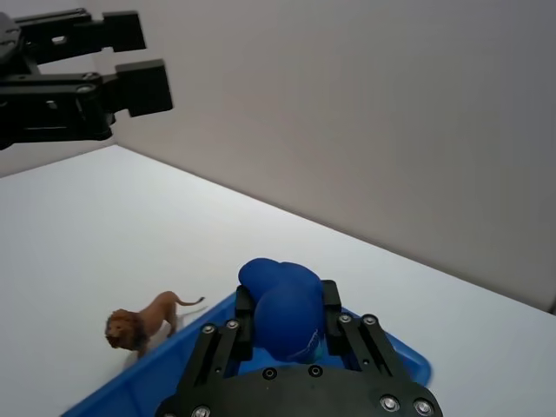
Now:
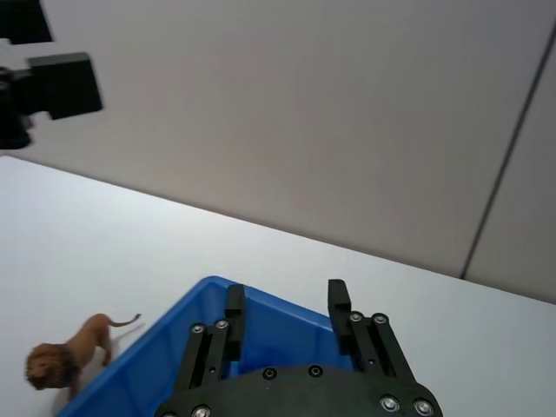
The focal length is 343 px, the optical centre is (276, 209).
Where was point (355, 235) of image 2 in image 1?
[426, 250]
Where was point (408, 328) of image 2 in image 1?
[473, 358]
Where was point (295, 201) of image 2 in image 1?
[365, 207]
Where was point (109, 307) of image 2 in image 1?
[177, 286]
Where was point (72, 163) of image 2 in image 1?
[163, 153]
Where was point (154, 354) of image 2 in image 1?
hidden
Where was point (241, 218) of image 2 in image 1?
[309, 219]
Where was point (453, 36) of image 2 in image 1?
out of view
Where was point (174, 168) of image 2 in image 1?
[250, 164]
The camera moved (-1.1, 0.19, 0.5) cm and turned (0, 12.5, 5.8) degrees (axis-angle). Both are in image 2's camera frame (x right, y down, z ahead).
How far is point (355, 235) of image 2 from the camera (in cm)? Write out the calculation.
In image 1: (426, 250)
Lens distortion: small
Corrected for the turn = (426, 250) rotated by (0, -12.5, -5.8) degrees = (347, 237)
Disparity in x = 347 - 355 = -8 px, too small to triangulate
Depth ≈ 50.4 cm
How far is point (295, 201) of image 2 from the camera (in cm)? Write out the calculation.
In image 1: (365, 207)
Lens distortion: small
Corrected for the turn = (365, 207) rotated by (0, -12.5, -5.8) degrees = (288, 202)
Disparity in x = 288 - 295 = -7 px, too small to triangulate
Depth ≈ 52.2 cm
